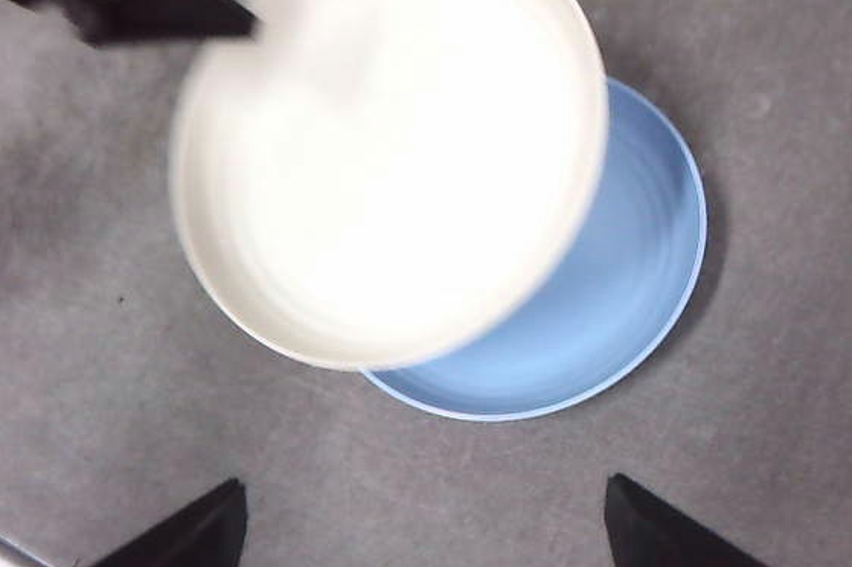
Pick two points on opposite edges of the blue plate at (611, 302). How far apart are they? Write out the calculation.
Physical size ≈ 17.1 cm
Edges: (464, 417), (687, 148)
Apparent size = √((687 − 464)² + (417 − 148)²) = 349 px
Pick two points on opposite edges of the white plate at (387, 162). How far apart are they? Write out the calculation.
Physical size ≈ 19.1 cm
Edges: (171, 169), (599, 169)
Apparent size = 599 − 171 = 428 px
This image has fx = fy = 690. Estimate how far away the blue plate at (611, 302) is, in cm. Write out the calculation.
Distance = focal length × physical size ÷ apparent size = 690 × 17.1 ÷ 349 = 33.8 cm
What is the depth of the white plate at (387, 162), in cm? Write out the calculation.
Distance = focal length × physical size ÷ apparent size = 690 × 19.1 ÷ 428 = 30.8 cm
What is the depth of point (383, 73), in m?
0.301
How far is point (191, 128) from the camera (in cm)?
32.1
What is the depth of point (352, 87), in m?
0.306
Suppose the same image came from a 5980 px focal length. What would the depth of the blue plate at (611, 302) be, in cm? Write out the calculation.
Distance = focal length × physical size ÷ apparent size = 5980 × 17.1 ÷ 349 = 293.0 cm
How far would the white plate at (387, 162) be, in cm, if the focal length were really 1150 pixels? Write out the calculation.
Distance = focal length × physical size ÷ apparent size = 1150 × 19.1 ÷ 428 = 51.3 cm
